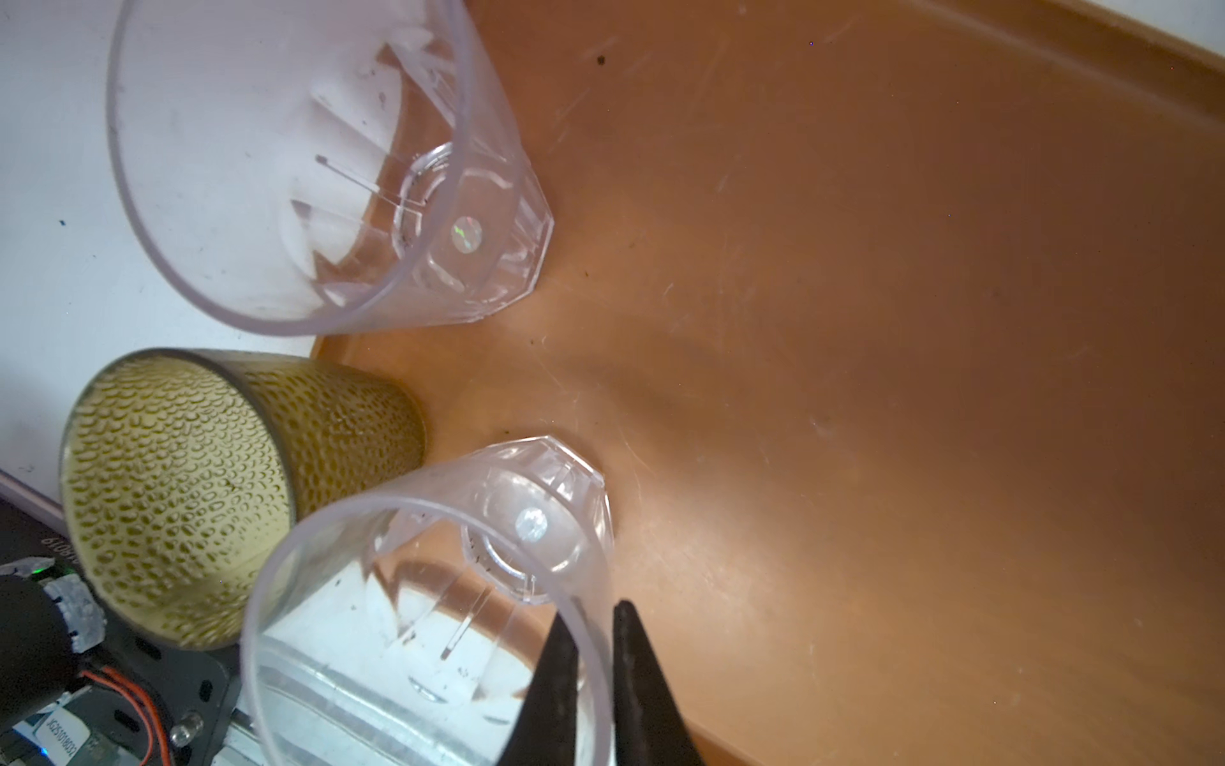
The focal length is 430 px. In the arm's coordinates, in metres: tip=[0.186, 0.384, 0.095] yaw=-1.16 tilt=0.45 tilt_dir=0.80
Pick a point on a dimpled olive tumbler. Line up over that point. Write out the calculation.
Dimpled olive tumbler: at (178, 491)
Where the gripper would land: (617, 506)
Offset right in the picture ≈ -0.136 m
Offset up in the picture ≈ 0.015 m
Picture right, in the arm's axes = (cos(yaw), sin(yaw)) = (cos(-1.16), sin(-1.16)) = (0.399, -0.917)
Picture up, in the arm's axes = (-sin(yaw), cos(yaw)) = (0.917, 0.399)
Move = offset right × picture right + offset up × picture up = -0.136 × (0.399, -0.917) + 0.015 × (0.917, 0.399) = (-0.041, 0.131) m
New position = tip + move = (0.186, 0.384) + (-0.041, 0.131) = (0.145, 0.515) m
Distance to move = √((-0.041)² + 0.131²) = 0.137 m
Already lined up (within 0.02 m)? 0.137 ≥ 0.02, so no
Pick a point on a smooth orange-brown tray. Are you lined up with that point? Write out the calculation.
Smooth orange-brown tray: at (861, 332)
Where the gripper would land: (617, 506)
Offset right in the picture ≈ 0.086 m
Offset up in the picture ≈ 0.063 m
Picture right, in the arm's axes = (cos(yaw), sin(yaw)) = (cos(-1.16), sin(-1.16)) = (0.399, -0.917)
Picture up, in the arm's axes = (-sin(yaw), cos(yaw)) = (0.917, 0.399)
Move = offset right × picture right + offset up × picture up = 0.086 × (0.399, -0.917) + 0.063 × (0.917, 0.399) = (0.092, -0.054) m
New position = tip + move = (0.186, 0.384) + (0.092, -0.054) = (0.278, 0.330) m
Distance to move = √(0.092² + (-0.054)²) = 0.107 m
Lined up (within 0.02 m)? 0.107 ≥ 0.02, so no
